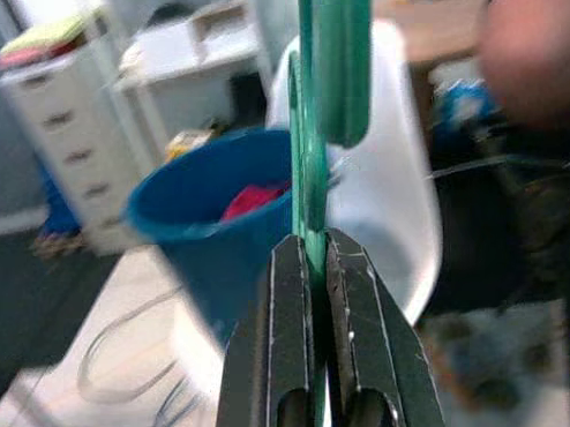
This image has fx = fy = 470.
Distance (the surface at (329, 107), the surface at (141, 194)) (inches): 29.1
shallower of the surface at (397, 76) and the surface at (365, 390): surface at (365, 390)
the surface at (329, 107) z distance from camera (inches): 2.6
the surface at (347, 53) camera distance (inches): 2.5
the surface at (552, 22) depth (inches): 23.4
